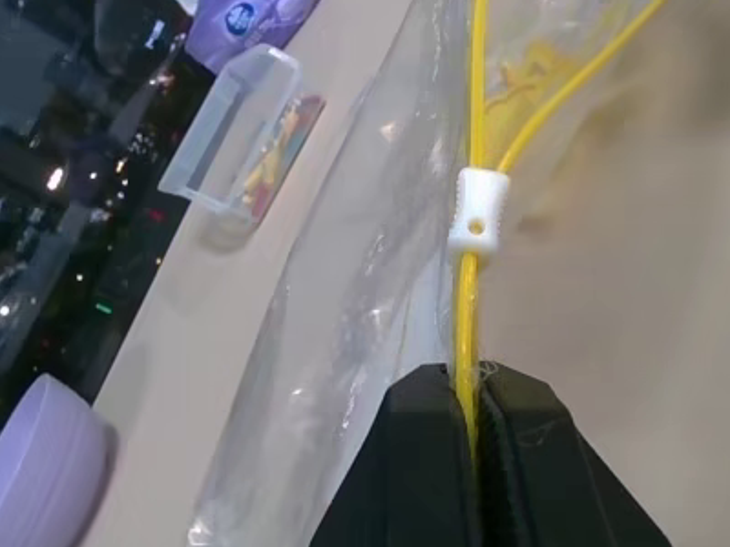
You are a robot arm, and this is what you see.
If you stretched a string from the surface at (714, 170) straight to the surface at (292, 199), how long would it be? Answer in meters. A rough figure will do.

0.26 meters

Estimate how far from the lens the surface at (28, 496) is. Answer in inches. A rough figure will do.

15 inches

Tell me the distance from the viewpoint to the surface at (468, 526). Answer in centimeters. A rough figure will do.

6 centimeters

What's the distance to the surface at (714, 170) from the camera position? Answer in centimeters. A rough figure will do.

16 centimeters

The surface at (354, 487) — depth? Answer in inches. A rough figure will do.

3 inches

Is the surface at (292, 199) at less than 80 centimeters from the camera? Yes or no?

yes

